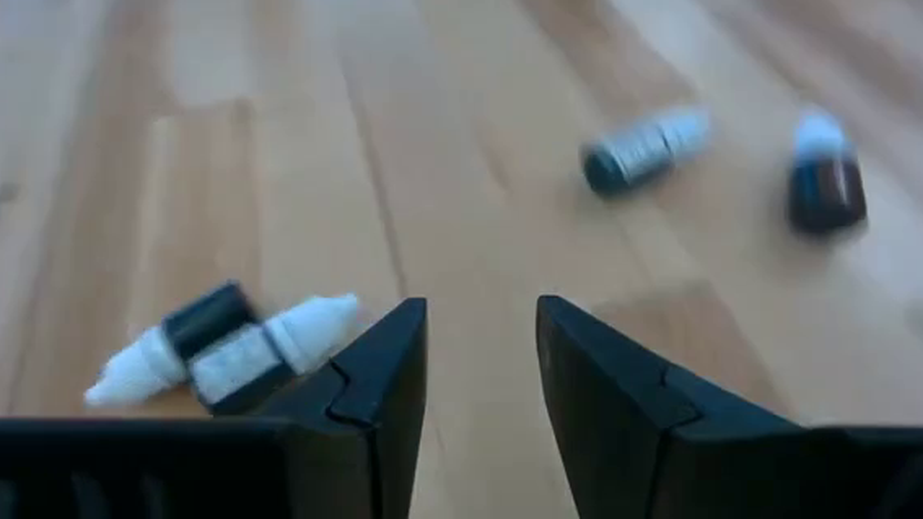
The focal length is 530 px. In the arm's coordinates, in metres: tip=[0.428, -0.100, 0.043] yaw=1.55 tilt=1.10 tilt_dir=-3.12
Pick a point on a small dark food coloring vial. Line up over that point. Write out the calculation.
Small dark food coloring vial: pixel (827, 209)
Going straight down, the gripper lands at: (490, 412)
Gap right in the picture ≈ 0.103 m
Gap up in the picture ≈ 0.049 m
Picture right, in the arm's axes = (cos(yaw), sin(yaw)) = (cos(1.55), sin(1.55)) = (0.021, 1.000)
Picture up, in the arm's axes = (-sin(yaw), cos(yaw)) = (-1.000, 0.021)
Move = gap right * picture right + gap up * picture up = 0.103 * (0.021, 1.000) + 0.049 * (-1.000, 0.021) = (-0.047, 0.104) m
Target = tip + move = (0.428, -0.100) + (-0.047, 0.104) = (0.381, 0.004) m
Length of the move = sqrt((-0.047)^2 + 0.104^2) = 0.114 m
Lined up before moving (within 0.02 m)? 0.114 >= 0.02, so no
